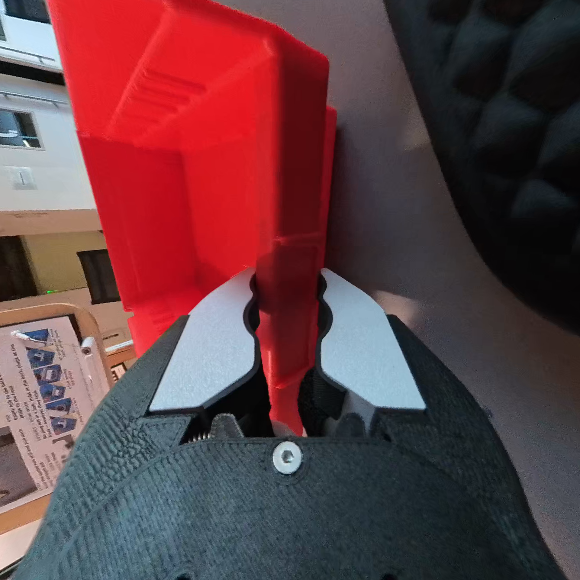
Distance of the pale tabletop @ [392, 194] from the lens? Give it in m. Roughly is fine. About 0.11m from the camera.
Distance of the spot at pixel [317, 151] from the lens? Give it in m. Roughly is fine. About 0.10m from the camera.
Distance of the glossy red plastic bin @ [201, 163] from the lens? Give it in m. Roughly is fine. About 0.26m from the camera.
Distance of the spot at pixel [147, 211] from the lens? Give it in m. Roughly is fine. About 0.30m from the camera.
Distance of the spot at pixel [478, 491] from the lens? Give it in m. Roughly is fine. About 0.05m from the camera.
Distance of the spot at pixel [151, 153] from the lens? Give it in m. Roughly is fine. About 0.28m from the camera.
